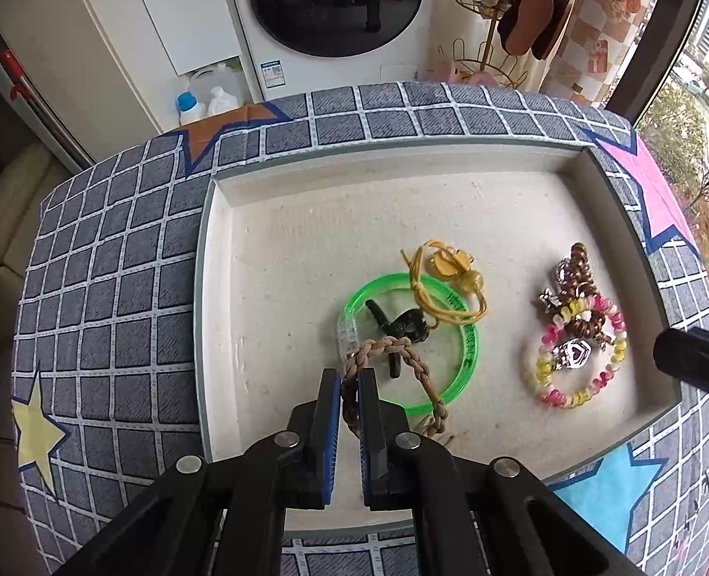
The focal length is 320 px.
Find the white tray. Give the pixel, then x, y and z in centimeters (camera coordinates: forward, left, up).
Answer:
[224,305], at (18.6, 8.1, -1.1)

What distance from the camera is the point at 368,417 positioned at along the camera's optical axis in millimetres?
90

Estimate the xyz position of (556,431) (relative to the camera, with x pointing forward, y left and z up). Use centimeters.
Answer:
(15.1, -12.5, -8.7)

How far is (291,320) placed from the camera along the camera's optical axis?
185 millimetres

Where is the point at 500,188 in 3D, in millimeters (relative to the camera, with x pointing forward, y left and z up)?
(214, -111, 76)

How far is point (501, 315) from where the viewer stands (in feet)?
0.585

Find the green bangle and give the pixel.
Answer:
(455, 352)

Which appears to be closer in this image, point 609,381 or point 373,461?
point 373,461

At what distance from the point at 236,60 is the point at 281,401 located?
113.1 cm

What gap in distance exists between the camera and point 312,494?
0.064m

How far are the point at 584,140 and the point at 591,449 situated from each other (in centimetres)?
29.1

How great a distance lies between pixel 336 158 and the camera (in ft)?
0.641

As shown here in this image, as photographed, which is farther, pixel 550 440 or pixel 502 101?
pixel 502 101

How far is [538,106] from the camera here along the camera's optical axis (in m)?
0.256

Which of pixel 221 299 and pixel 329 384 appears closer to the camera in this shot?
pixel 329 384

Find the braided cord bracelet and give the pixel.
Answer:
(389, 357)

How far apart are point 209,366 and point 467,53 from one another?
129.5 centimetres

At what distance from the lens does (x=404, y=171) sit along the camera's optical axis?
213 millimetres

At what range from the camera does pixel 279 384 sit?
171mm

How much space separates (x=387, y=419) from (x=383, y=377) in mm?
76
